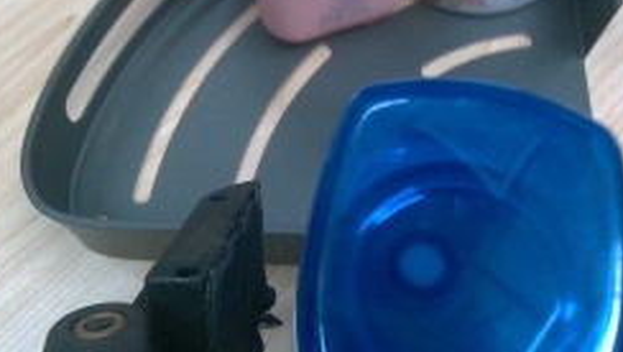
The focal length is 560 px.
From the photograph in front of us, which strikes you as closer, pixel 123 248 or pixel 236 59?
pixel 123 248

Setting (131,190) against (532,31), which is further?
(532,31)

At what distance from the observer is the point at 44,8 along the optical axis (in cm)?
27.5

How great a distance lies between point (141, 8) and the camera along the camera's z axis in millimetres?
255

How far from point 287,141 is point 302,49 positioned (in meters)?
0.047

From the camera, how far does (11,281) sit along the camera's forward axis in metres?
0.221

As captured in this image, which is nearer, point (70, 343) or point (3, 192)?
point (70, 343)

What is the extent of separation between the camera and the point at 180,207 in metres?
0.229

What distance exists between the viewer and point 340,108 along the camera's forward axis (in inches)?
9.69

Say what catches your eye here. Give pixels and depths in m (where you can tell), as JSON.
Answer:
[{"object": "blue cap", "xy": [465, 286]}, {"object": "dark grey slotted corner rack", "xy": [118, 159], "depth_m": 0.239}]

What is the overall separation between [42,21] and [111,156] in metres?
0.083

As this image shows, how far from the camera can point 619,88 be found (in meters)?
0.248

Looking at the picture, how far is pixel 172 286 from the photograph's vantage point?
0.249 feet

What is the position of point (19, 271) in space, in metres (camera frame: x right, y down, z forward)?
(-0.115, 0.038, 0.223)

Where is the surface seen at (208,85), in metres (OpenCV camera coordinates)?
(-0.046, -0.040, 0.253)

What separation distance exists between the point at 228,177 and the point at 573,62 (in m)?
0.165

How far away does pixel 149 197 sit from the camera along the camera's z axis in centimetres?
23.1

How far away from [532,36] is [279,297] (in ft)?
0.548
